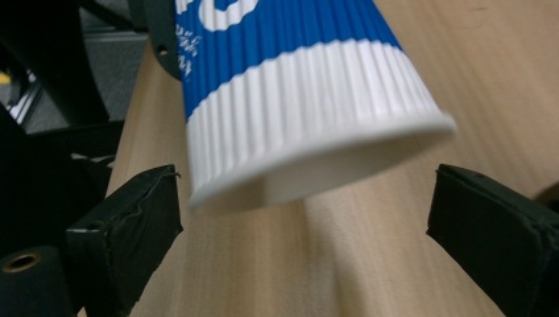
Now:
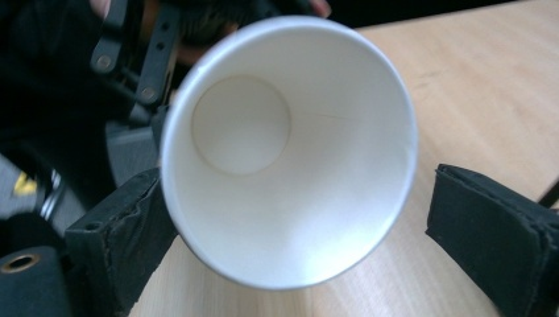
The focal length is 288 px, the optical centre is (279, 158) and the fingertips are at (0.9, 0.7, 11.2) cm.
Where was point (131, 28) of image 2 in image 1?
out of view
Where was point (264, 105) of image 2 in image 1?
out of view
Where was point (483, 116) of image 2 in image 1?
[547, 57]
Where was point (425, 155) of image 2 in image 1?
[470, 93]
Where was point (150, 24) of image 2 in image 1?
out of view
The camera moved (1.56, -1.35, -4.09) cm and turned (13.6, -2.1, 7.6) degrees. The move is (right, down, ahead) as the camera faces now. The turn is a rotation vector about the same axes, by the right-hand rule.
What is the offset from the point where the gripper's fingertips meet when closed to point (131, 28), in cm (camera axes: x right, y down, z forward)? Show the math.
Match in image 1: out of view, so can't triangulate
Estimated depth ≈ 13.8 cm
Right of the camera = (x - centre x) * depth / focal length = (131 - 279) * 13.8 / 288 = -7.1 cm
Down from the camera = (y - centre y) * depth / focal length = (28 - 158) * 13.8 / 288 = -6.2 cm
Offset = (right, down, depth) - fingertips = (-7.1, -6.2, 13.8) - (0.9, 0.7, 11.2) = (-8.0, -6.9, 2.6) cm
If I closed now, would that point be between the fingertips? no
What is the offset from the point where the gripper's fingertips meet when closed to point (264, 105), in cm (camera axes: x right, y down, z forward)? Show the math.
Match in image 1: out of view, so can't triangulate
Estimated depth ≈ 10.3 cm
Right of the camera = (x - centre x) * depth / focal length = (264 - 279) * 10.3 / 288 = -0.5 cm
Down from the camera = (y - centre y) * depth / focal length = (105 - 158) * 10.3 / 288 = -1.9 cm
Offset = (right, down, depth) - fingertips = (-0.5, -1.9, 10.3) - (0.9, 0.7, 11.2) = (-1.4, -2.6, -0.9) cm
If I closed now, would that point be between the fingertips? no
